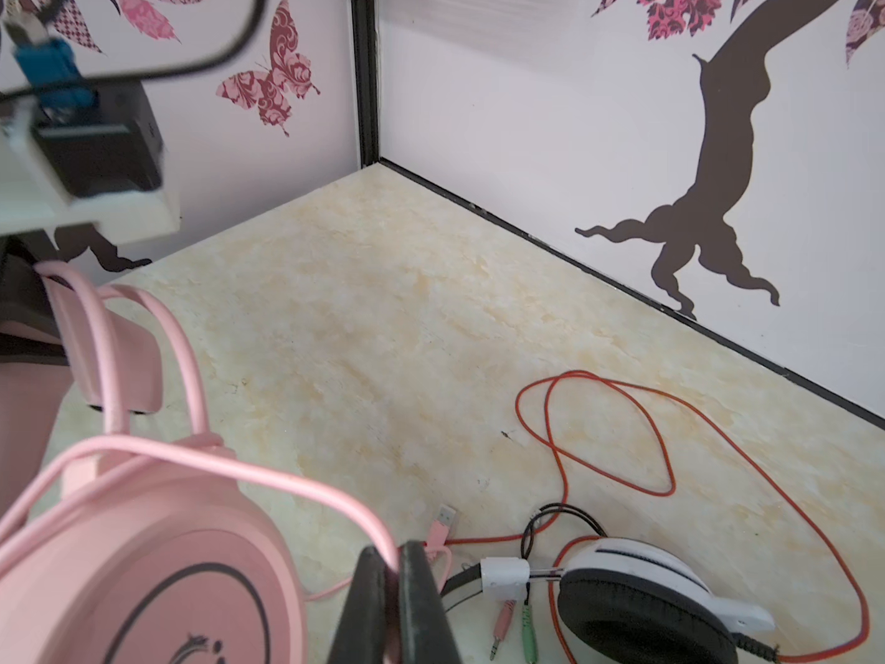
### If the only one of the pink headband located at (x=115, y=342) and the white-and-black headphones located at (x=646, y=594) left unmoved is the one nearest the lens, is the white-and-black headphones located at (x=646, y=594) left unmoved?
No.

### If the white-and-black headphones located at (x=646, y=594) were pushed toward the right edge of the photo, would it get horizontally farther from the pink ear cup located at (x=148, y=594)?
Yes.

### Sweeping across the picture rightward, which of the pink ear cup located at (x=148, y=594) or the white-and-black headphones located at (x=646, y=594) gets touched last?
The white-and-black headphones.

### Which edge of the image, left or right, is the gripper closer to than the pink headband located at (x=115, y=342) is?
Right.

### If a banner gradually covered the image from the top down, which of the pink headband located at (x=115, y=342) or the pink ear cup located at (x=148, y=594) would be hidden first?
The pink headband.

